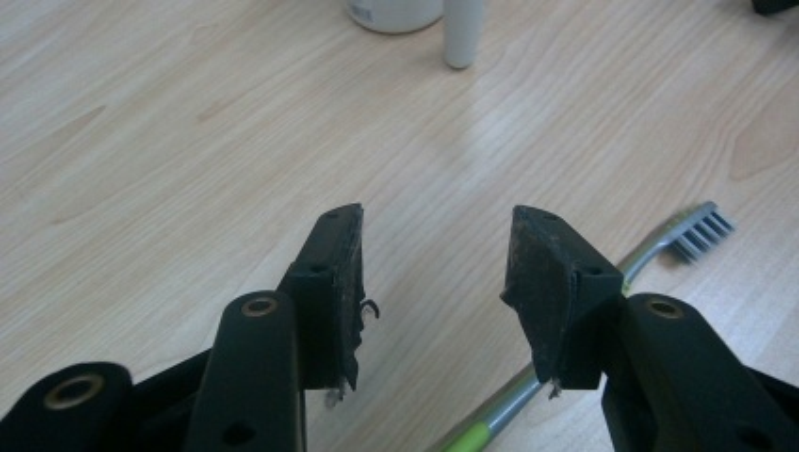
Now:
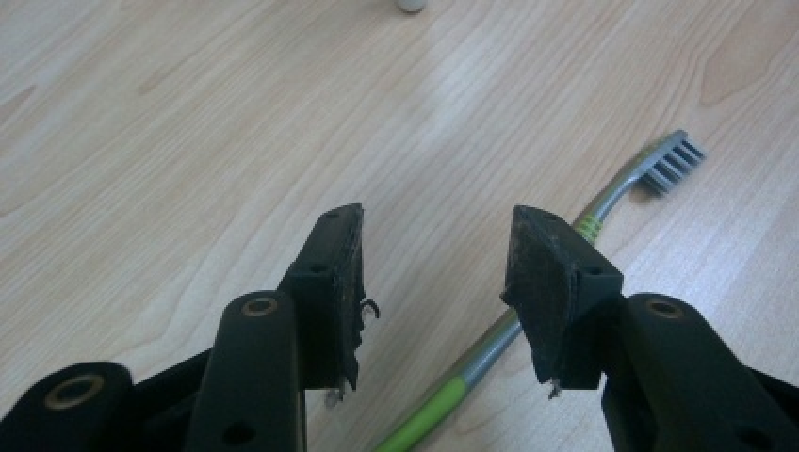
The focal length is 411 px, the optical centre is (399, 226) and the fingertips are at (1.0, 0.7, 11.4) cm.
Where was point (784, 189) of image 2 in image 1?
out of view
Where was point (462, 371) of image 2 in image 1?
[486, 417]
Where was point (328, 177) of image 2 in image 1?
[368, 216]
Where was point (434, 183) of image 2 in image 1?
[469, 230]
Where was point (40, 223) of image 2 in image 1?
[93, 232]
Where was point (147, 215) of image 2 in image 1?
[194, 235]
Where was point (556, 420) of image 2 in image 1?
out of view
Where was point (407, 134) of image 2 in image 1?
[447, 182]
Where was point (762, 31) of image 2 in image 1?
[790, 114]
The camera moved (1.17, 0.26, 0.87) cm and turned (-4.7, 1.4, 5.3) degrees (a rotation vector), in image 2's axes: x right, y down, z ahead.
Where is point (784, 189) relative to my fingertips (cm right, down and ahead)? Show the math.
In image 1: out of view, so can't triangulate
Estimated depth ≈ 16.6 cm
Right of the camera ≈ 15.7 cm
Down from the camera ≈ -1.5 cm
Offset = (right, down, depth) - fingertips = (15.7, -1.5, 16.6) - (1.0, 0.7, 11.4) = (14.7, -2.2, 5.2) cm
Between the fingers? no
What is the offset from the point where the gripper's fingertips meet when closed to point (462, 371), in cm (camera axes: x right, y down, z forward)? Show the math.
In image 1: (486, 417)
Lens distortion: small
With the camera's turn undone = (486, 417) rotated by (4.7, -1.4, -5.3) degrees = (488, 369)
Disparity in x = 488 - 462 = 26 px
Pixels from centre = 488 - 399 = 89 px
Depth = (focal length · move right - pixels from centre · move ahead) / disparity = (411 · 1.17 - 89 · 0.87) / 26 = (480.87 - 77.43) / 26 = 403.44 / 26 = 15.5 cm
Right of the camera = (x - centre x) · depth / focal length = (462 - 399) · 15.5 / 411 = 2.4 cm
Down from the camera = (y - centre y) · depth / focal length = (371 - 226) · 15.5 / 411 = 5.5 cm
Offset = (right, down, depth) - fingertips = (2.4, 5.5, 15.5) - (1.0, 0.7, 11.4) = (1.4, 4.8, 4.1) cm
Between the fingers? no
